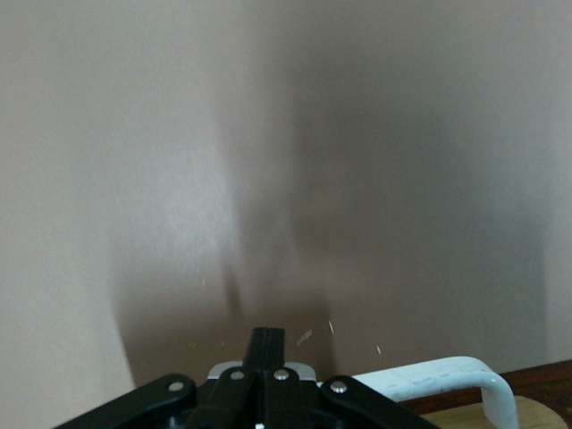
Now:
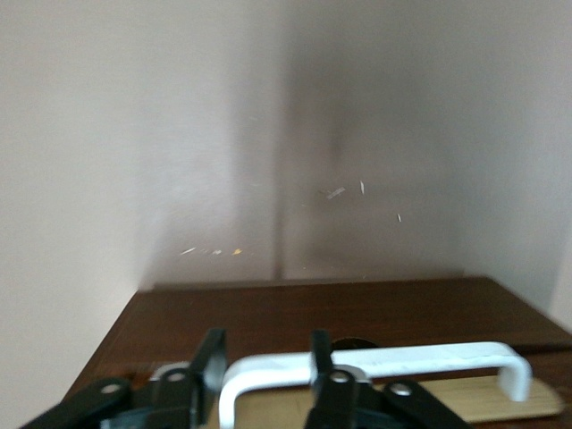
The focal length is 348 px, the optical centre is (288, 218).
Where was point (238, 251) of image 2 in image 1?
hidden
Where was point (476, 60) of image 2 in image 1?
[425, 181]
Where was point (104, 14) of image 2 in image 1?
[42, 215]
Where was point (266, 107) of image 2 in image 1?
[215, 269]
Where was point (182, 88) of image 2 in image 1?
[128, 267]
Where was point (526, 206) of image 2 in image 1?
[519, 312]
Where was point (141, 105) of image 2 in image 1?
[90, 289]
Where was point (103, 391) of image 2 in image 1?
on the gripper
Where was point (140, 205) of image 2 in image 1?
[105, 383]
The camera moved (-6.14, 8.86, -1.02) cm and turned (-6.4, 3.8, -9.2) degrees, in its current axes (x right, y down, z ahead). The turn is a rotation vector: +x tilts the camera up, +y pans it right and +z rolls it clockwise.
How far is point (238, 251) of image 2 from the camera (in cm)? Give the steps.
Same point in image 1: hidden, so can't triangulate
Depth by eye ≈ 31.5 cm
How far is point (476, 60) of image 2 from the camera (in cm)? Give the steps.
Same point in image 1: (425, 181)
Lens distortion: small
Without the rotation = (425, 181) rotated by (6.4, -3.8, 9.2) degrees = (408, 163)
Disparity in y = 163 - 60 = 103 px
Pixels from centre = 163 - 218 = -55 px
Depth = (focal length × move down - pixels from centre × move ahead) / disparity = (348 × 8.86 - (-55) × (-1.02)) / 103 = (3083.28 - 56.1) / 103 = 3027.18 / 103 = 29.4 cm
